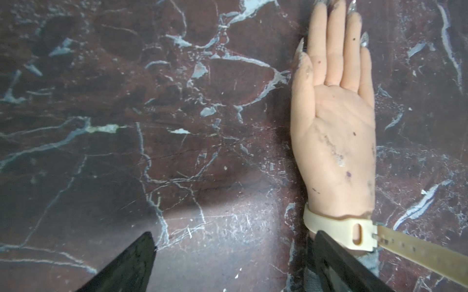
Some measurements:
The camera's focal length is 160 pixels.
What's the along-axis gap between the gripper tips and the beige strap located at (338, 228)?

20 mm

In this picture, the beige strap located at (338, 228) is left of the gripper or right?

right

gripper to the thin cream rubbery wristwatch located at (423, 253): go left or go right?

right

